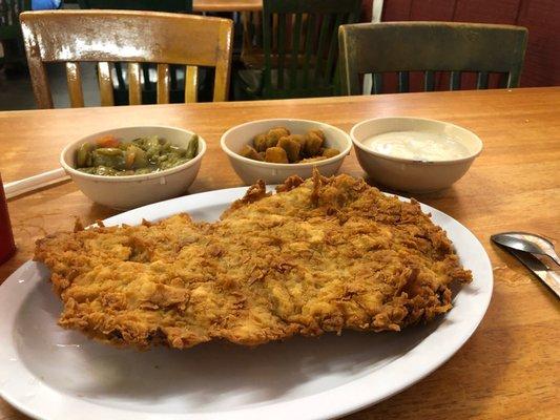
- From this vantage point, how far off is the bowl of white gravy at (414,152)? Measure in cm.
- It's about 71.8 centimetres away.
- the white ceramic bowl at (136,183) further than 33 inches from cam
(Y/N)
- N
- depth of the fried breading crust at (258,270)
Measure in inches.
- It's about 21.8 inches away.
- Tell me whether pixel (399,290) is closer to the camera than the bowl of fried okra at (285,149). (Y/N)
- Y
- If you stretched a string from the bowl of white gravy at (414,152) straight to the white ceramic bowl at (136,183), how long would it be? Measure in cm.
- Straight line: 25.0 centimetres.
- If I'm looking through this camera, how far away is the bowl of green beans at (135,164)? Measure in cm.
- Estimated at 68.6 centimetres.
